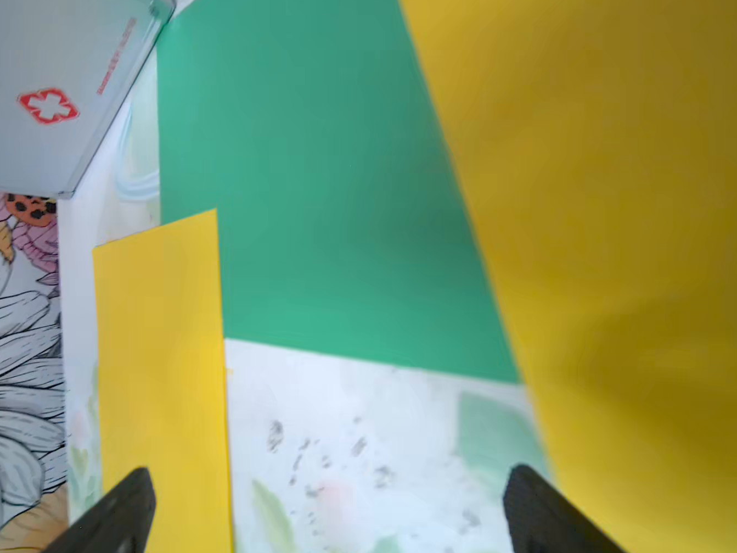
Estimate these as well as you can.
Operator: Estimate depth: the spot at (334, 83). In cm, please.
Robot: ~17.0 cm
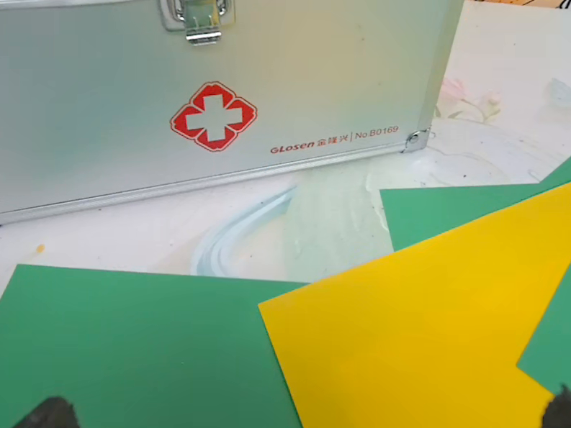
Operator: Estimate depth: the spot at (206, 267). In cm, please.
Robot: ~23.4 cm
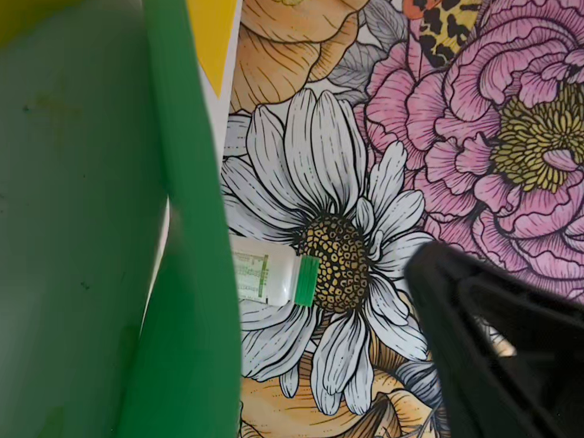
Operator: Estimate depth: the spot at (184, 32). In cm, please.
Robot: ~7.3 cm
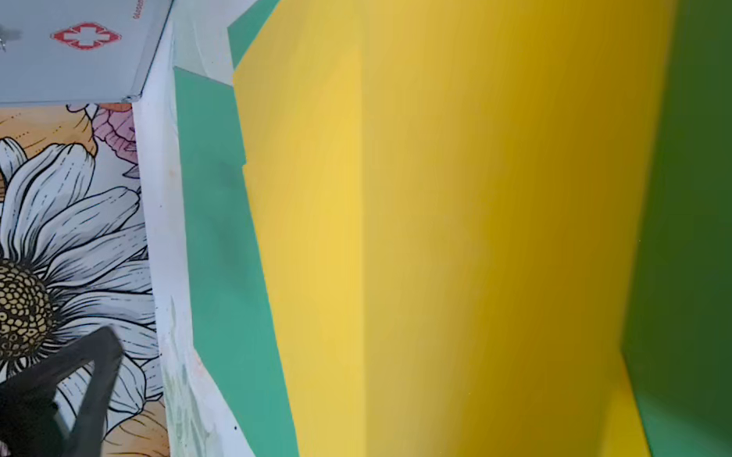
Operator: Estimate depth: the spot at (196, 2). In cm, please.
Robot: ~33.3 cm
